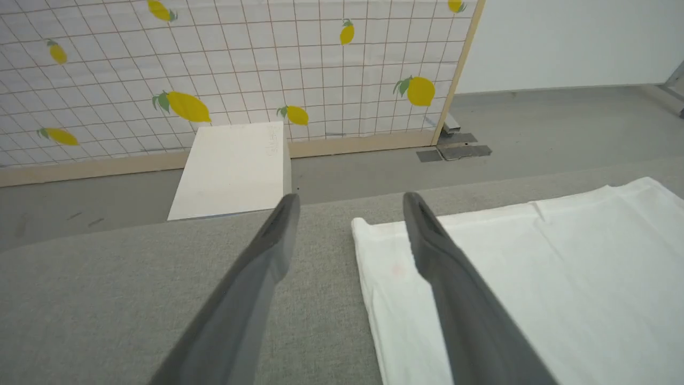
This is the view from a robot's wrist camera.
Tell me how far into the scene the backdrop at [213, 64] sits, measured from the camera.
57.6cm

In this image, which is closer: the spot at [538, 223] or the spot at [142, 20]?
the spot at [538, 223]

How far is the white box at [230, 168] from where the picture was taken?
60.1cm

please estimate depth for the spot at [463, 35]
61.0cm

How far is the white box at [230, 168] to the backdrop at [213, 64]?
23.1cm

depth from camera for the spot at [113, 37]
50.2cm

